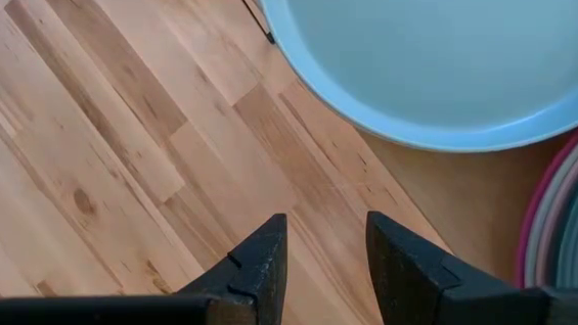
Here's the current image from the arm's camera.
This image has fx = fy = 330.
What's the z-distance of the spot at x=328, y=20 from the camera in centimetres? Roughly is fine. Approximately 16 cm.
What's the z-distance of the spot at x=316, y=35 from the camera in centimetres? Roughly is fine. Approximately 16 cm.
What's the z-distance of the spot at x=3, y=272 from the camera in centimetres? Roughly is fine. Approximately 39 cm.
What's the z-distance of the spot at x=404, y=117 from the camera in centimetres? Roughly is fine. Approximately 16 cm.
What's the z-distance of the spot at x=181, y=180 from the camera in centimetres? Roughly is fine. Approximately 35 cm.
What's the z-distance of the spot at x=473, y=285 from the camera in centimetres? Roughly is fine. Approximately 6 cm.
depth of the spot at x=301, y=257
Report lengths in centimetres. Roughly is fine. Approximately 34 cm.
